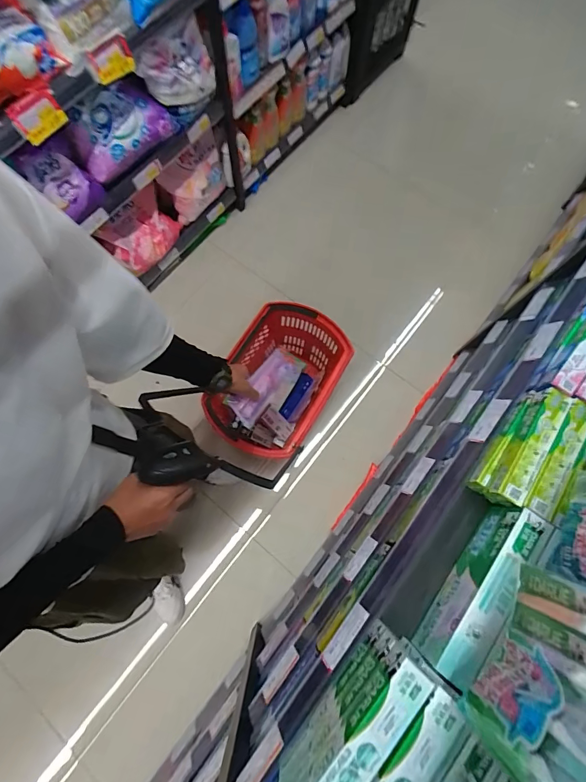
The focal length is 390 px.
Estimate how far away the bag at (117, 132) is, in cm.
110.3
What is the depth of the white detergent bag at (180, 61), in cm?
110.4
